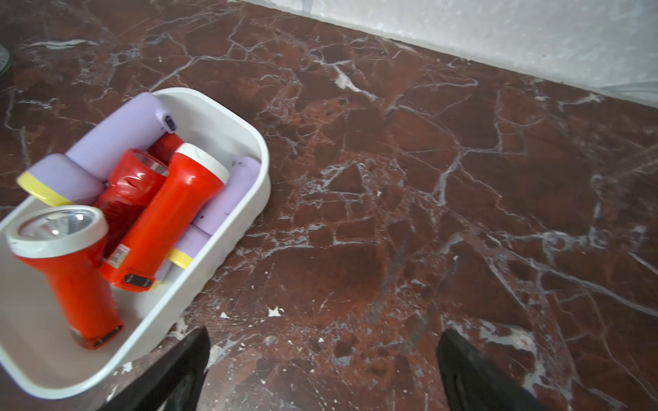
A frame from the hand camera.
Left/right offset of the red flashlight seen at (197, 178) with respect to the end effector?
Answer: Left: 10.8 cm
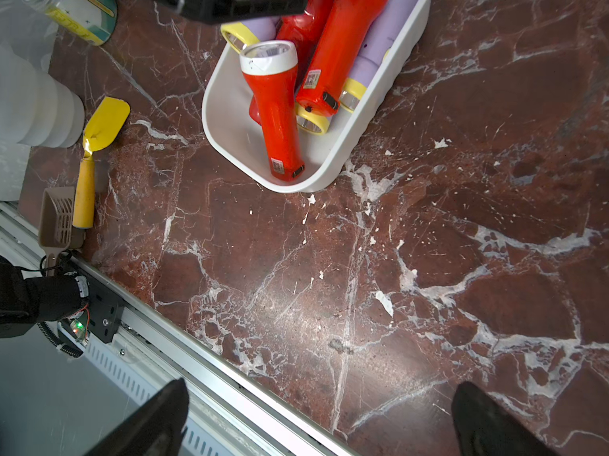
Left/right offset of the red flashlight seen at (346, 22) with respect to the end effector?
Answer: Right: 2.2 cm
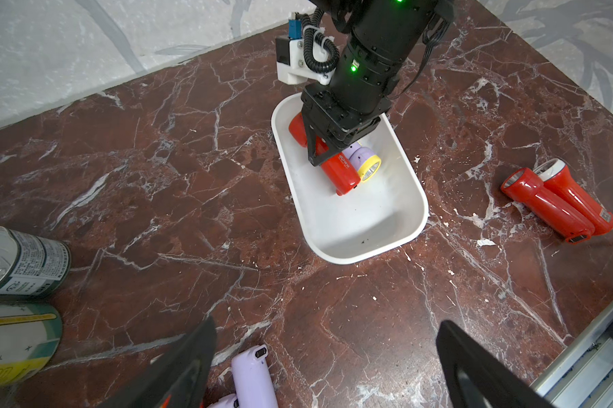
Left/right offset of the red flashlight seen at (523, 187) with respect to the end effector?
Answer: Right: 29.6 cm
